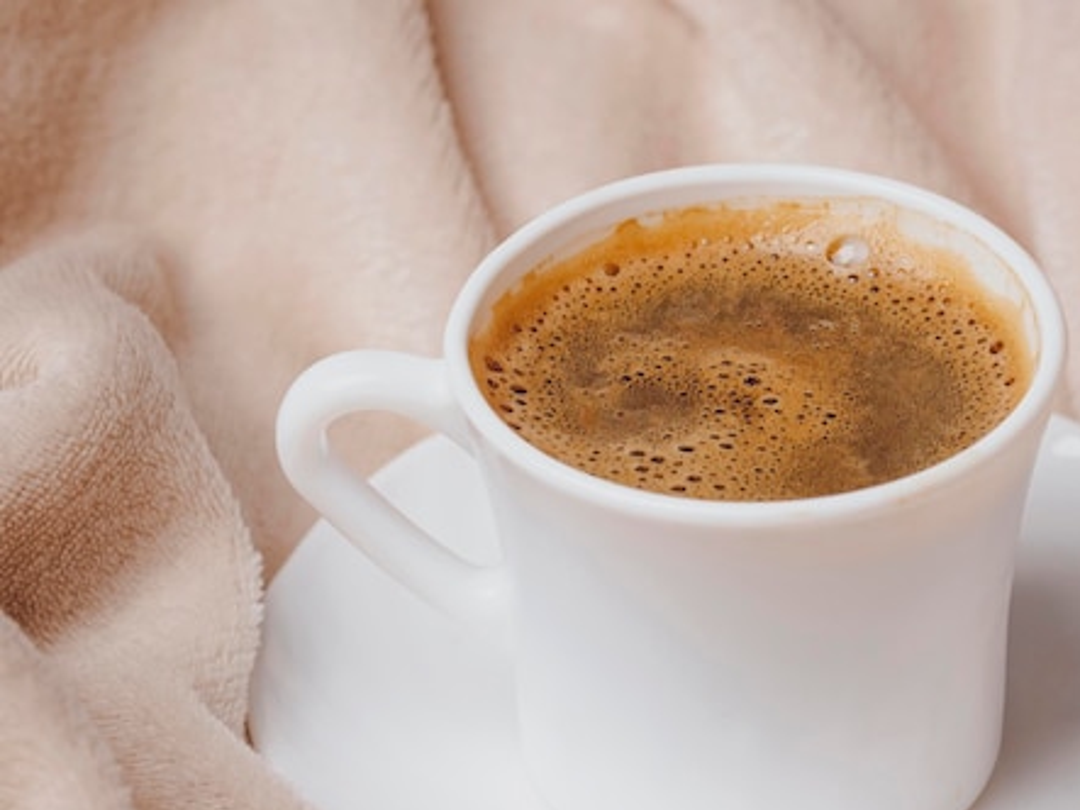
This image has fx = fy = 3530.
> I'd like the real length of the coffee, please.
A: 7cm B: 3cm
A: 7cm
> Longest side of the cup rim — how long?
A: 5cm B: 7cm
B: 7cm
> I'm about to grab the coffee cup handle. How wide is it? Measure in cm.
2cm
